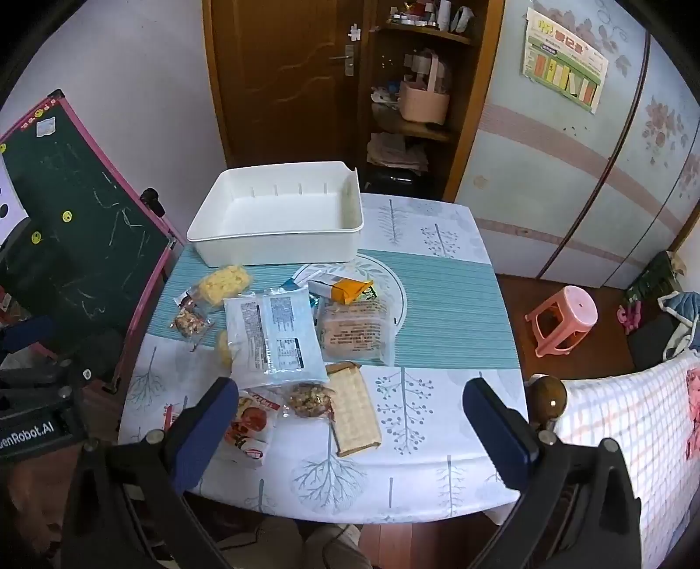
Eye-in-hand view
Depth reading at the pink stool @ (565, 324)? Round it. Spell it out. ninety-two centimetres
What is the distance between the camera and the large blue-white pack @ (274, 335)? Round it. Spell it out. thirty-three centimetres
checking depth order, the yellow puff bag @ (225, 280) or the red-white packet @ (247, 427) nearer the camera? the red-white packet
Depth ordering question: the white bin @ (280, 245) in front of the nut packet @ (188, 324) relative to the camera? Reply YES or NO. NO
